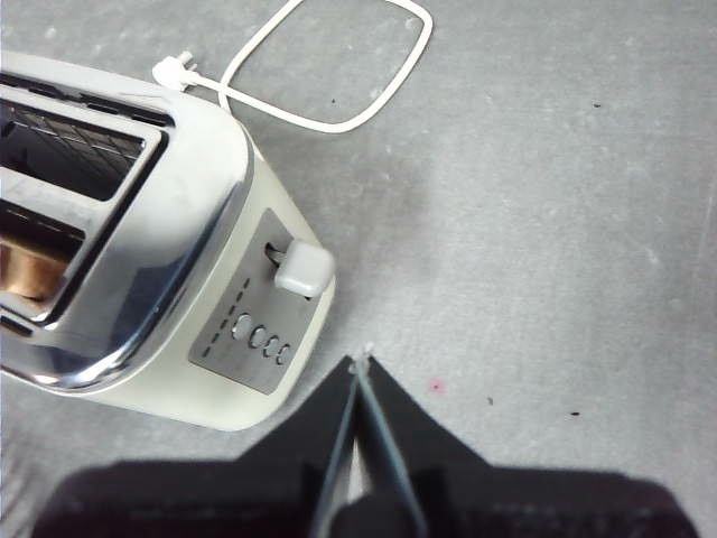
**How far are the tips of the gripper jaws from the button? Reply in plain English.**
133 millimetres, roughly.

